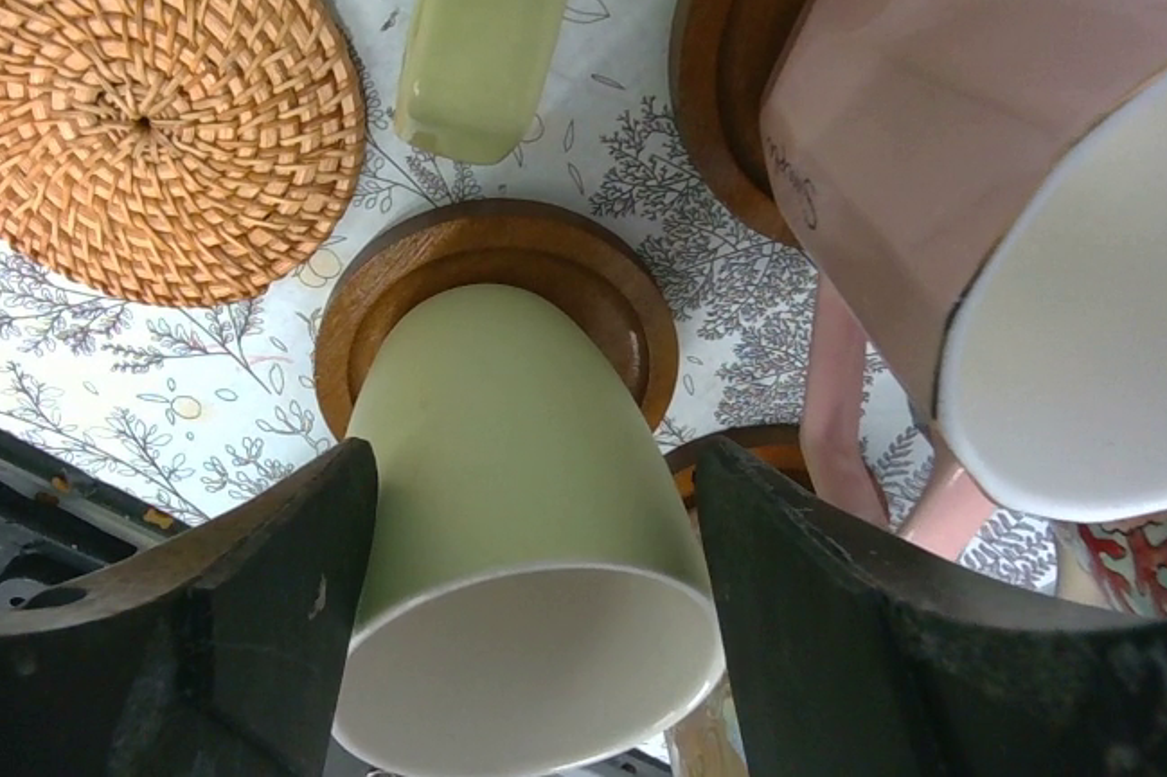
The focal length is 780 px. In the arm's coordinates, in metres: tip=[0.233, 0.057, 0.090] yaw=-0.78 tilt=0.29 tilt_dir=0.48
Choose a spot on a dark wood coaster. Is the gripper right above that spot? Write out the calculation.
Dark wood coaster: pixel (507, 241)
Where the gripper would land: (535, 449)
Offset right in the image ≈ 0.000 m
Offset up in the image ≈ 0.006 m
Image right, in the arm's axes = (cos(yaw), sin(yaw)) = (cos(-0.78), sin(-0.78)) = (0.711, -0.703)
Image up, in the arm's axes = (-sin(yaw), cos(yaw)) = (0.703, 0.711)
Move = offset right * image right + offset up * image up = 0.000 * (0.711, -0.703) + 0.006 * (0.703, 0.711) = (0.004, 0.004) m
Target = tip + move = (0.233, 0.057) + (0.004, 0.004) = (0.237, 0.061) m
Distance to move = sqrt(0.004^2 + 0.004^2) = 0.006 m
Lined up (within 0.02 m)? 0.006 < 0.02, so yes
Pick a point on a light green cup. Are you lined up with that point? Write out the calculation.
Light green cup: pixel (540, 646)
Where the gripper would land: (535, 449)
Offset right in the image ≈ 0.000 m
Offset up in the image ≈ -0.060 m
Image right, in the arm's axes = (cos(yaw), sin(yaw)) = (cos(-0.78), sin(-0.78)) = (0.711, -0.703)
Image up, in the arm's axes = (-sin(yaw), cos(yaw)) = (0.703, 0.711)
Move = offset right * image right + offset up * image up = 0.000 * (0.711, -0.703) + (-0.060) * (0.703, 0.711) = (-0.042, -0.043) m
Target = tip + move = (0.233, 0.057) + (-0.042, -0.043) = (0.191, 0.014) m
Distance to move = sqrt((-0.042)^2 + (-0.043)^2) = 0.060 m
Lined up (within 0.02 m)? 0.060 >= 0.02, so no
